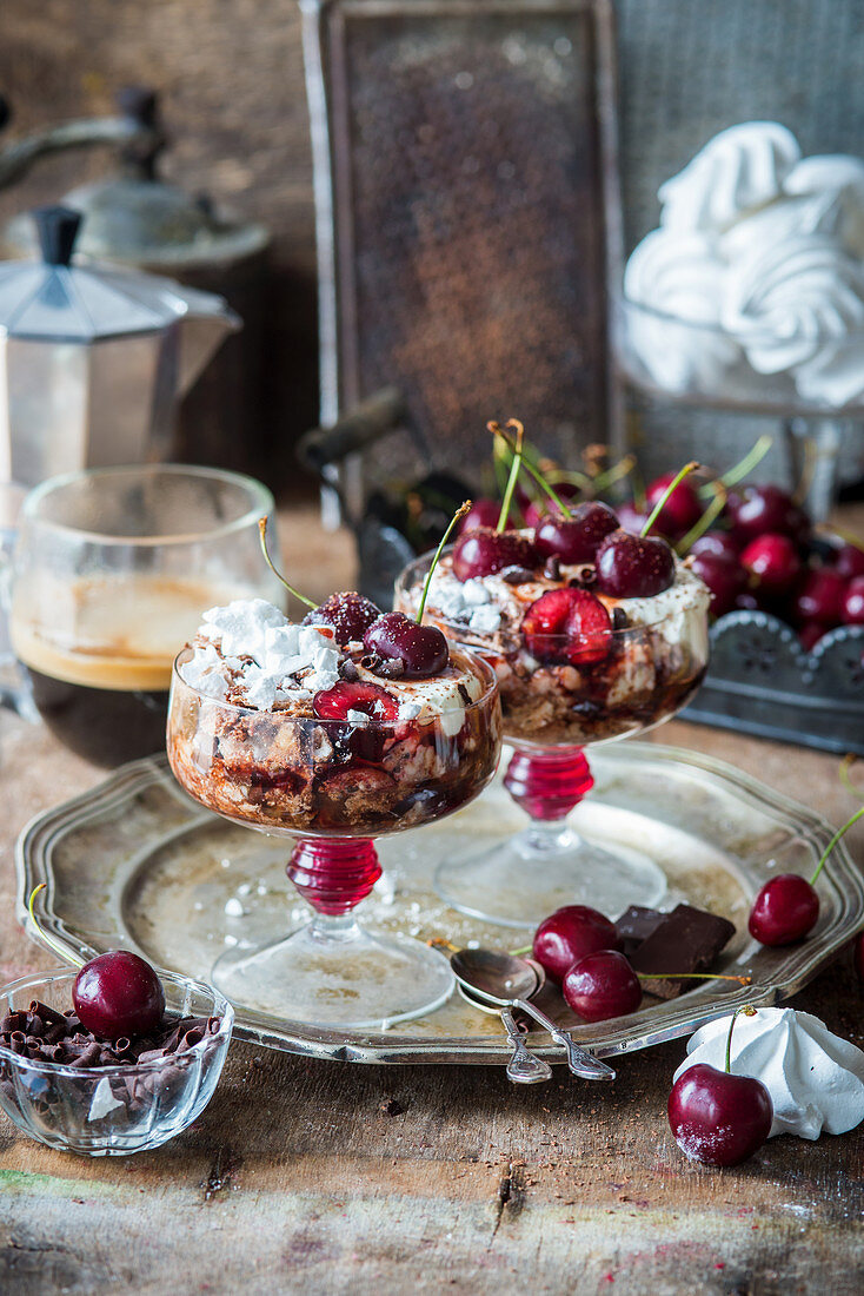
Relative to the camera, the glass coffee cup at pixel (127,594) sits at a depth of 30 in.
The z-distance from the camera to the point at (380,681) is 24 in.
For the footed dessert glass at pixel (562,762) versus the layered cherry dessert at pixel (332,781), closer to the camera is the layered cherry dessert.
Taking depth into account, the glass coffee cup at pixel (127,594) and the layered cherry dessert at pixel (332,781) are 8 in apart.
From where the picture was taken, the metal spoon at pixel (517,994) is about 25 in away.
The estimated depth of the cherry with green stem at pixel (410,634) from the camera is 24 in.
The camera sees the point at (238,972) at a depth of 25 in.
The distance separating the point at (728,1095) and the cherry with green stem at pixel (410,634) is roughly 6 in.
